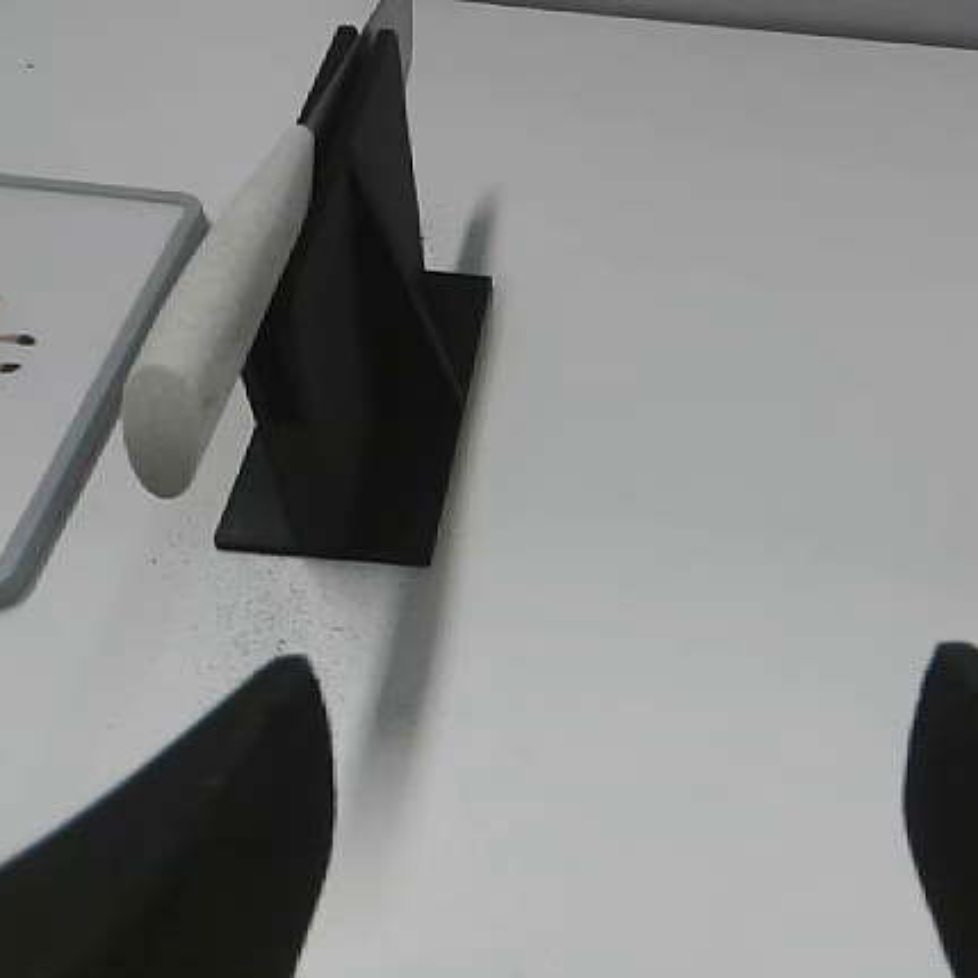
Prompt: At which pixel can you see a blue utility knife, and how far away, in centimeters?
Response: There isn't a blue utility knife in this view.

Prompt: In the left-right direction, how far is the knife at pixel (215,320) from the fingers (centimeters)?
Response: Left: 9.7 cm.

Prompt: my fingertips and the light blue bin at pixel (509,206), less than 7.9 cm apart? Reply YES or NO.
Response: I don't see any light blue bin in this image.

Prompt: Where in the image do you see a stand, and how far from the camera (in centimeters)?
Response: (375,368), 41.1 cm

